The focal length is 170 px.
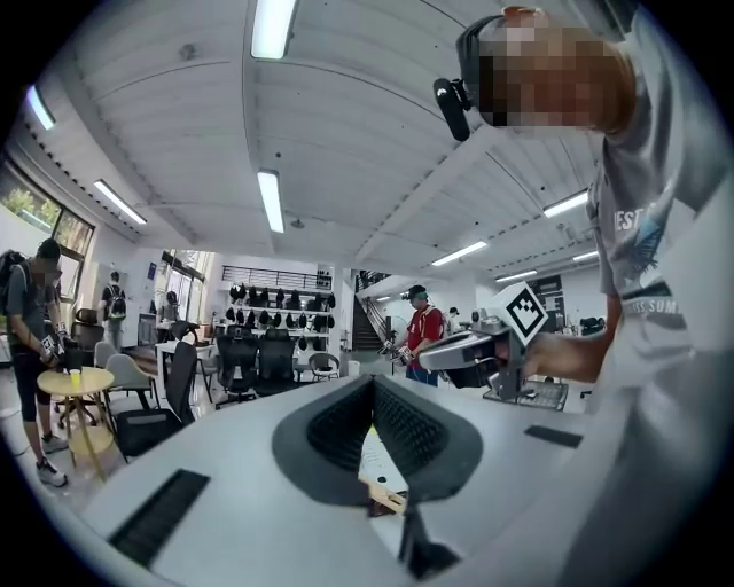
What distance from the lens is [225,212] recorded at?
6.946ft

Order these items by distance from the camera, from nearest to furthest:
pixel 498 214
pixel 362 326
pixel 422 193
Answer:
pixel 422 193 → pixel 498 214 → pixel 362 326

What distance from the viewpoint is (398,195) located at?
2115mm

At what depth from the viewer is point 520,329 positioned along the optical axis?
0.577 feet

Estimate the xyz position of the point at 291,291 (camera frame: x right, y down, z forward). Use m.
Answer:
(-1.468, -0.030, 3.085)

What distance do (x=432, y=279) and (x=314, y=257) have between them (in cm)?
316.3

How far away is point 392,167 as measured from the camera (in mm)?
1666

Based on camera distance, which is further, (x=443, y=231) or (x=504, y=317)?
(x=443, y=231)

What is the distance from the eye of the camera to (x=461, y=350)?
0.191 metres

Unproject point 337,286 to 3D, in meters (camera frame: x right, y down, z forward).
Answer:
(-0.742, -0.168, 3.923)

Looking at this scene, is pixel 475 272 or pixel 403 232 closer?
pixel 403 232

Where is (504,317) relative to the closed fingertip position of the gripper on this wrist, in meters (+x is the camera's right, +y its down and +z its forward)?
(0.166, -0.023, 0.082)

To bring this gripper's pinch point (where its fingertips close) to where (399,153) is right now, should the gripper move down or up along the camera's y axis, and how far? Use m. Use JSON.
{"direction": "up", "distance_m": 1.480}

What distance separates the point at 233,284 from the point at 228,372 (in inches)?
66.40

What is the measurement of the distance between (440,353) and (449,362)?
15mm

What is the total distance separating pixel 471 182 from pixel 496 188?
0.373 metres

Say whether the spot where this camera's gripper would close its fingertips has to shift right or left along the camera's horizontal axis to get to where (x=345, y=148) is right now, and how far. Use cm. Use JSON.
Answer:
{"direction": "left", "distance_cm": 25.0}

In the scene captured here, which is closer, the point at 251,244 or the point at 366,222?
the point at 366,222

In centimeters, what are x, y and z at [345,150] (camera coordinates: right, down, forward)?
(-24.5, -144.2, 144.8)

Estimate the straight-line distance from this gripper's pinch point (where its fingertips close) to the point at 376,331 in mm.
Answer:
5764

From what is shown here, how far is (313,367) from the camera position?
275.2 centimetres

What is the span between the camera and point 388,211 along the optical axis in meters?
2.470

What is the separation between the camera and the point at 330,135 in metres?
1.264

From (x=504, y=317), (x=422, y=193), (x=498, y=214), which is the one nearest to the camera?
(x=504, y=317)

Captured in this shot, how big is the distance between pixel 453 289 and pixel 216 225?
226.83 inches

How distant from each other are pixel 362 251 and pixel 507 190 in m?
2.866

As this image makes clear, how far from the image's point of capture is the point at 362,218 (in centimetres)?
266.2
